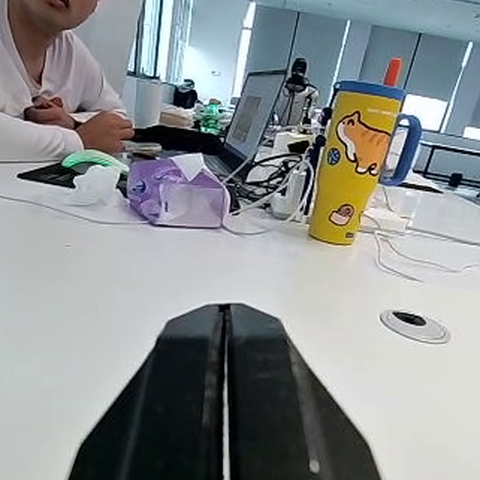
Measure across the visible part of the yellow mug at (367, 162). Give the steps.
Physical size ≈ 20.5 cm
Endpoints: (352, 242), (383, 85)
Size in the image = √((383 - 352)² + (242 - 85)²) = 160 px
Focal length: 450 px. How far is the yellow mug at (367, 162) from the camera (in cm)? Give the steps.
Distance from the camera = focal length · physical size / size in the image = 450 · 20.5 / 160 = 57.7 cm
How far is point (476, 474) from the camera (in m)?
0.234
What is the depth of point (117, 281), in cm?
39.0
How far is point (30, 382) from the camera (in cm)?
24.6
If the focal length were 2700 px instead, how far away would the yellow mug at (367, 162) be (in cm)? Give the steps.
Distance from the camera = focal length · physical size / size in the image = 2700 · 20.5 / 160 = 345.9 cm
